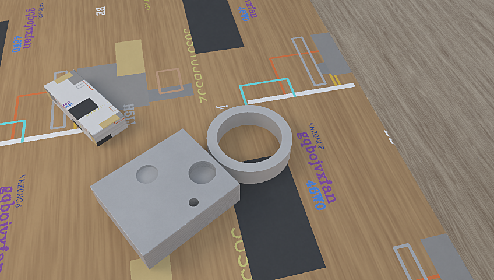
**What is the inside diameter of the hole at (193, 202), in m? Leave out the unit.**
0.010

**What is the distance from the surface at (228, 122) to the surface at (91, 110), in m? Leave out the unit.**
0.167

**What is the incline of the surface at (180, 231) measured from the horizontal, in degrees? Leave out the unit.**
89

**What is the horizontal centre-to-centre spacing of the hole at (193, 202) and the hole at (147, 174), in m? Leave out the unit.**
0.061

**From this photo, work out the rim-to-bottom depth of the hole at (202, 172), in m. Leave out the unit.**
0.011

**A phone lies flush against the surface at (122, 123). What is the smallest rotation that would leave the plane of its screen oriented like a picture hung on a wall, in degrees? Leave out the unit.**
0

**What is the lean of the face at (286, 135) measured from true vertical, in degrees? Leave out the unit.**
90

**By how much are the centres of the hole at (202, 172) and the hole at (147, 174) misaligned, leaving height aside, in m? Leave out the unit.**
0.058

